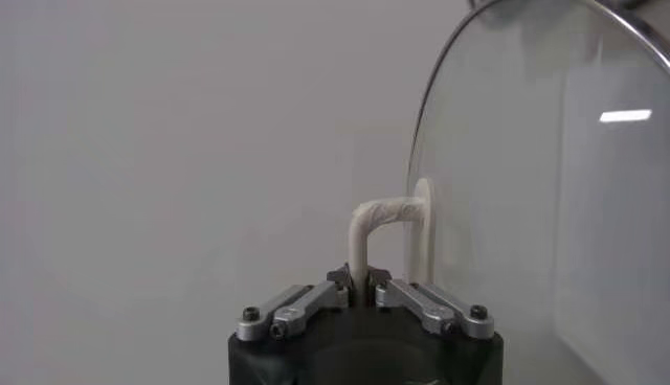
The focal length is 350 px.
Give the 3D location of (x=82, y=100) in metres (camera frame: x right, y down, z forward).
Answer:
(-0.422, -0.154, 0.565)

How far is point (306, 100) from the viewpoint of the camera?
1.806 feet

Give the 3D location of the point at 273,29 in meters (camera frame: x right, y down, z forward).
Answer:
(-0.099, -0.257, 0.538)

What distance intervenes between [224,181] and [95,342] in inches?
14.81

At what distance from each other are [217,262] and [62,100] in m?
0.37

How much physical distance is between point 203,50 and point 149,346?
1.690 feet

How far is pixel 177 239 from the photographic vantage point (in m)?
0.58

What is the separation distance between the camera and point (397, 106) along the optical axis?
1.799ft

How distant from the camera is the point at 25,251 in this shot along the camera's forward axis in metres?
0.59

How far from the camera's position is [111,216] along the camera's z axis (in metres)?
0.58

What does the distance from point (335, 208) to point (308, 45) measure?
26.2 cm

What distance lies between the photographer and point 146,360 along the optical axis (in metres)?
0.61

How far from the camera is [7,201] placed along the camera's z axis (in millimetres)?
587

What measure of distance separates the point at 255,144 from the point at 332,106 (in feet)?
0.46

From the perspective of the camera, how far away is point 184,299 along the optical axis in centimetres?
59.2

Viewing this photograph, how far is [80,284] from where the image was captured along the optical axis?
0.60 meters

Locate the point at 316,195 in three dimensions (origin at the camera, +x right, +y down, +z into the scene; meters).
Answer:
(-0.033, 0.002, 0.567)

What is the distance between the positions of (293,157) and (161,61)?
0.26 m
